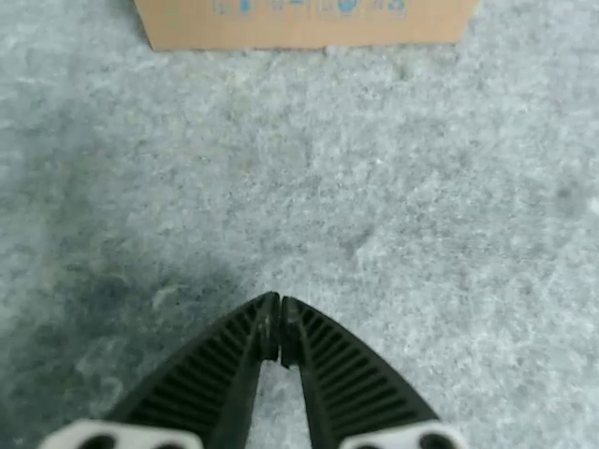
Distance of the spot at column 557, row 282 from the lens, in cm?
16.6 centimetres
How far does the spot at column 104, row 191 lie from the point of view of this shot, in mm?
170 millimetres
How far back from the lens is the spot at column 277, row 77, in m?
0.198 metres
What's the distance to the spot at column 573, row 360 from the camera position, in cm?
15.5 centimetres
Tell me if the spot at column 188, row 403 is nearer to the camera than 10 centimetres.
yes
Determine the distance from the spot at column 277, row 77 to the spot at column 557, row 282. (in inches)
5.8 inches
